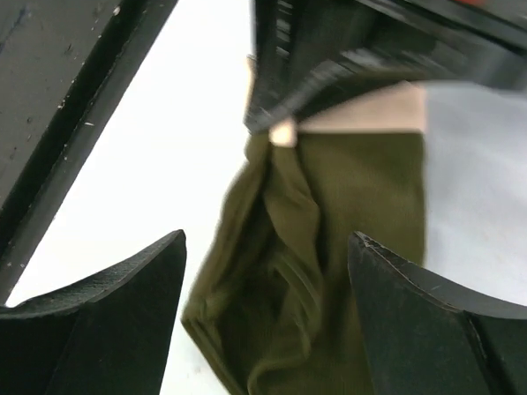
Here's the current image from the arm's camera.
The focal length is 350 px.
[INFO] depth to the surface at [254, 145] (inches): 7.0
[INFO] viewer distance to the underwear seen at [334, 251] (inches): 6.9
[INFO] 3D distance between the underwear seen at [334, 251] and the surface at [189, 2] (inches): 7.8
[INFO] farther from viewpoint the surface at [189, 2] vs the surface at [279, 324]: surface at [189, 2]
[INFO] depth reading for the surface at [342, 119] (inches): 7.2
